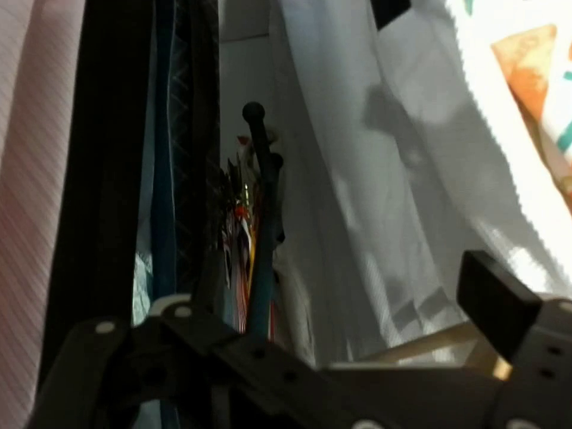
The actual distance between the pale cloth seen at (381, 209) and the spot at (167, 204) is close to 17 cm.
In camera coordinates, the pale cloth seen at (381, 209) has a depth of 35 cm.
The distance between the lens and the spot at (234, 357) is 9 cm.
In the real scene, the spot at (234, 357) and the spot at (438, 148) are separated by 23 cm, point to point.
